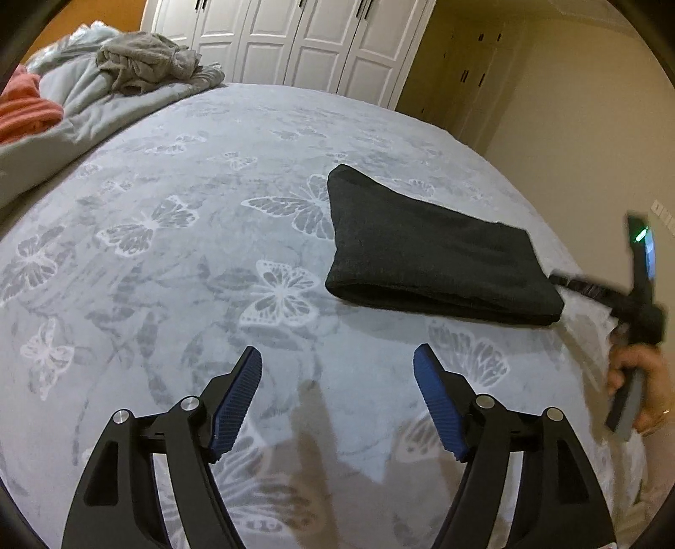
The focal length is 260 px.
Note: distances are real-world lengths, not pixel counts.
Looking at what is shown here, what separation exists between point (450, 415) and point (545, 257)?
0.548 m

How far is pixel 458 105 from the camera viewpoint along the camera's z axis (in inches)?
106.52

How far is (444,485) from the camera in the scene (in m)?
0.127

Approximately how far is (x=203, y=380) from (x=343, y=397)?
92 mm

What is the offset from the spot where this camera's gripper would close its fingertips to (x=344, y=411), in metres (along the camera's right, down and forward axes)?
(0.004, 0.047, 0.024)

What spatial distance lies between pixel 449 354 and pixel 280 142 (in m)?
0.453

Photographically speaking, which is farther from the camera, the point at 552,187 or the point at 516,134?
the point at 516,134

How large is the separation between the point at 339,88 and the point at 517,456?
2161 mm

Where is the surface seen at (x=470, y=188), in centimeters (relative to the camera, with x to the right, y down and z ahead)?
(31.4, -22.7, 54.2)

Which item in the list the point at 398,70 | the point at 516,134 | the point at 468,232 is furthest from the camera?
the point at 516,134

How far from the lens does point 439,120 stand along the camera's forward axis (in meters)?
3.223

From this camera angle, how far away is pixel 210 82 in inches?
30.87

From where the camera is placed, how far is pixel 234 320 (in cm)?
17.8

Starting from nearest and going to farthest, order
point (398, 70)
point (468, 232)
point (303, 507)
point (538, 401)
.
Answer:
point (303, 507), point (538, 401), point (468, 232), point (398, 70)

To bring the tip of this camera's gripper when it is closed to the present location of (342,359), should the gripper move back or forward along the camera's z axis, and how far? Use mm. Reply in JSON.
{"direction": "forward", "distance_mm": 50}

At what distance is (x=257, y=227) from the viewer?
253mm

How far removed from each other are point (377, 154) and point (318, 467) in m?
0.553

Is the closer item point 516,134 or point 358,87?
point 358,87

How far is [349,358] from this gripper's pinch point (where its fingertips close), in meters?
0.055

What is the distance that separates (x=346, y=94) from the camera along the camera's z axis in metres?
1.613

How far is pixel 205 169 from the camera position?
317 millimetres

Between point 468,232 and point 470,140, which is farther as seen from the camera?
point 470,140

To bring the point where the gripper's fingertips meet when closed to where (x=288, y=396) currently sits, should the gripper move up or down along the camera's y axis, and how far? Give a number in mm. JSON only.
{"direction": "down", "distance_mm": 36}

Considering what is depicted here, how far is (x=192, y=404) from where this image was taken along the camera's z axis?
70mm

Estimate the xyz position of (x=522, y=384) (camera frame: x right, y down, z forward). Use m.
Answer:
(0.181, 0.099, 0.198)

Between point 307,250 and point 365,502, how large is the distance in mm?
214

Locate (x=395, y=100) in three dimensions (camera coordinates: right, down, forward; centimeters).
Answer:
(43.3, -142.4, 164.1)
